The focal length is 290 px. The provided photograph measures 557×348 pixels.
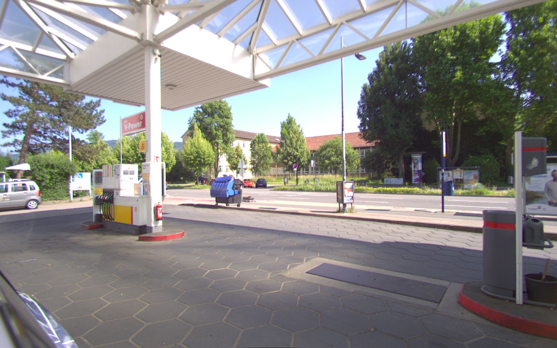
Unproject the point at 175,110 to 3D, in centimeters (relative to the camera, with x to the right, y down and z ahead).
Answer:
(-508, -312, 1492)

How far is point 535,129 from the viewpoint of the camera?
32.7m

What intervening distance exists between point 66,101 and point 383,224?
92.6 ft

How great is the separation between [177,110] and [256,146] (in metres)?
57.3

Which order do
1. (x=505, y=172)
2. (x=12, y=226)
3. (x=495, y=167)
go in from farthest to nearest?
1. (x=505, y=172)
2. (x=495, y=167)
3. (x=12, y=226)

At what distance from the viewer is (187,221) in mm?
10256

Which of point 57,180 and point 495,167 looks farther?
point 495,167

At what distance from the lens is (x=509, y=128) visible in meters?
31.2

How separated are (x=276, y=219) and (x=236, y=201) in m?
4.55

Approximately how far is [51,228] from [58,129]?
19.5 meters

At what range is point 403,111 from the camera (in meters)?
38.4

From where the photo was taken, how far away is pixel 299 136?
3942 centimetres

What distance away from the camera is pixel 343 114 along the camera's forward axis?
485 inches

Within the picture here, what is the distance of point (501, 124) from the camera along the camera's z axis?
109 feet

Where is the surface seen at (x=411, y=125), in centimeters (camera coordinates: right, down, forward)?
(1761, -592, 3703)

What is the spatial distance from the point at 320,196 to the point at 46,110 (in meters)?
23.8

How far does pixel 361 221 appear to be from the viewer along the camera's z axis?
30.4 feet

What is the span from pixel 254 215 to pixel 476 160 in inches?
1324

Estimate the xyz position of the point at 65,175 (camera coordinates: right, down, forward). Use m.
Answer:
(-14.66, 0.14, 20.32)

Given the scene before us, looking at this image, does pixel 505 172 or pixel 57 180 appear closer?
pixel 57 180

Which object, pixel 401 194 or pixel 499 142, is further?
pixel 499 142

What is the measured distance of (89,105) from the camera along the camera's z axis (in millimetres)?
27448

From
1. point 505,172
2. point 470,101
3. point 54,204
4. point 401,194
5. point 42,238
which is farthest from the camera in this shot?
point 505,172
